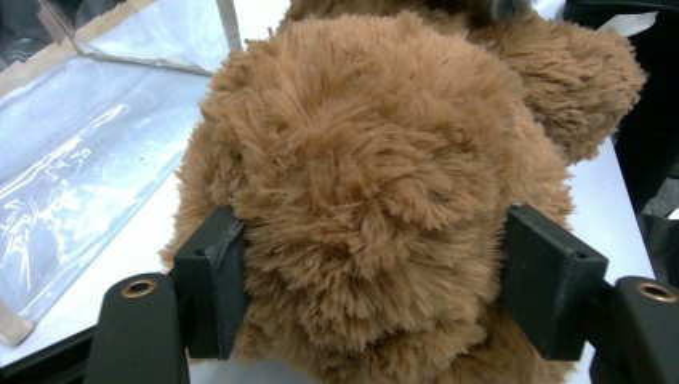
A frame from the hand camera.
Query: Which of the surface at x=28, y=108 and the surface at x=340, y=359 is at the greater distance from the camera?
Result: The surface at x=28, y=108, I'd say.
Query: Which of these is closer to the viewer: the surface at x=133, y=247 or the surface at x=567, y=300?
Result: The surface at x=567, y=300, it seems.
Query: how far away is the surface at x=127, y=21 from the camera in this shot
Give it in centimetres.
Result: 39.0 cm from the camera.
